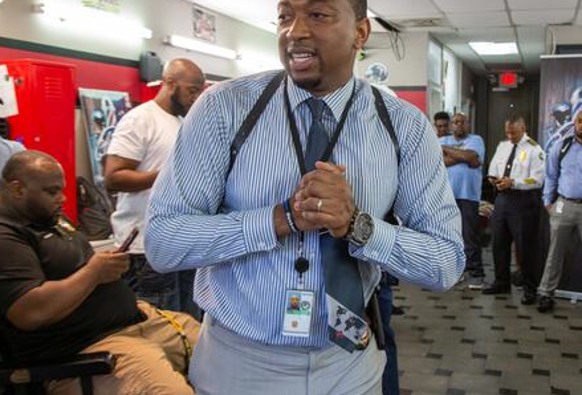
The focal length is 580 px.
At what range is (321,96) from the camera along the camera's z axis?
127 cm

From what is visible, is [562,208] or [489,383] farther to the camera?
[562,208]

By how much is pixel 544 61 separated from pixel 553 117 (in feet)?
1.86

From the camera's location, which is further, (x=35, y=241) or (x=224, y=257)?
(x=35, y=241)

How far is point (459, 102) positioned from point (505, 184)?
6.85m

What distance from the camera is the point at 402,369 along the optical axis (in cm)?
385

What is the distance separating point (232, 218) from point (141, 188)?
6.50ft

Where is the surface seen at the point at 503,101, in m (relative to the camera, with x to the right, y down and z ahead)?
(5.85, -2.65, 15.75)

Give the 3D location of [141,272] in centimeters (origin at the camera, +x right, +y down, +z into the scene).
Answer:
(-78, 39, 311)

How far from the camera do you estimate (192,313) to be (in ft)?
11.0

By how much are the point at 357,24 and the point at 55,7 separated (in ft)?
11.9

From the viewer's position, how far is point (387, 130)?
128cm

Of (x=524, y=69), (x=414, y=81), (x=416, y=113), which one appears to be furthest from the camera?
(x=524, y=69)

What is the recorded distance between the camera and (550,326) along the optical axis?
4643mm

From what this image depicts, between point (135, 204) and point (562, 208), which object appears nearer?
point (135, 204)

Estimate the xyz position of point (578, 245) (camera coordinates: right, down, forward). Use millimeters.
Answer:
(2665, 449, 5290)

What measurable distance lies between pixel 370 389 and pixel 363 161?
1.57 ft

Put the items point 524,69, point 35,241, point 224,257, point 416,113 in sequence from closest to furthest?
point 224,257 < point 416,113 < point 35,241 < point 524,69

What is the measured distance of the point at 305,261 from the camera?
3.88 ft

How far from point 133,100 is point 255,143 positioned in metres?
4.21

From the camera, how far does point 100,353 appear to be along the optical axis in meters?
2.09

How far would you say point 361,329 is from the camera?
117 cm

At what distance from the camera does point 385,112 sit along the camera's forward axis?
131cm
